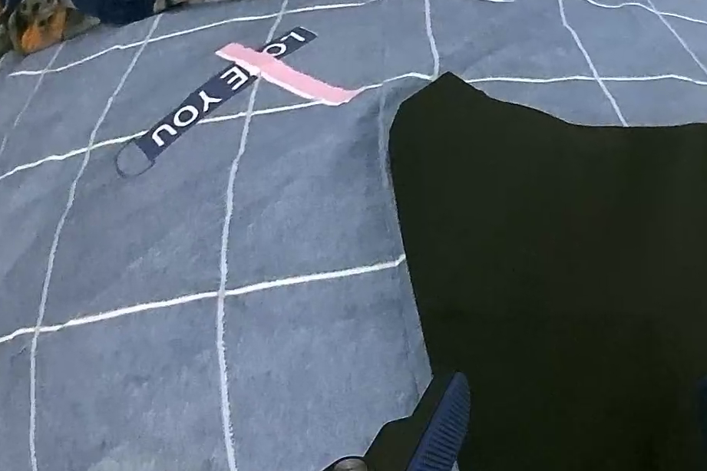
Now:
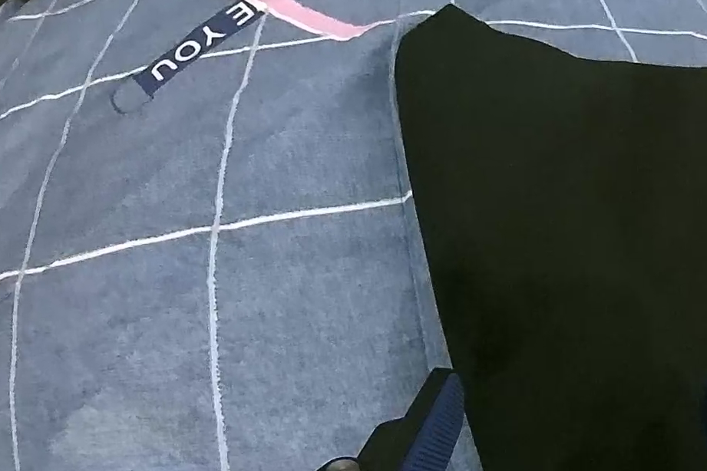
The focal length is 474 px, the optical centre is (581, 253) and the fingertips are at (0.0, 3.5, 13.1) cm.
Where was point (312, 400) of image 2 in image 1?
[316, 453]
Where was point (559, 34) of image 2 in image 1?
[543, 88]
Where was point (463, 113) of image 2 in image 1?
[450, 177]
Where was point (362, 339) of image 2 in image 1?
[361, 398]
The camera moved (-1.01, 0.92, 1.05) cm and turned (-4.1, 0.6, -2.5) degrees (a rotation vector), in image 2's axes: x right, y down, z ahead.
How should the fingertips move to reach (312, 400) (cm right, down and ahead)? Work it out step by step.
In image 1: (316, 453)
Lens distortion: too large to triangulate
Depth ≈ 14.1 cm
Right of the camera ≈ -9.4 cm
Down from the camera ≈ 5.1 cm
From the fingertips = (right, down, depth) - fingertips = (-9.4, 5.1, 14.1) - (0.0, 3.5, 13.1) = (-9.4, 1.6, 1.0) cm
Between the fingers? no
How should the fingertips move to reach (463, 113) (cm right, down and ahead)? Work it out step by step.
In image 1: (450, 177)
Lens distortion: too large to triangulate
Depth ≈ 21.2 cm
Right of the camera ≈ -5.6 cm
Down from the camera ≈ -6.6 cm
From the fingertips = (right, down, depth) - fingertips = (-5.6, -6.6, 21.2) - (0.0, 3.5, 13.1) = (-5.6, -10.1, 8.1) cm
Between the fingers? no
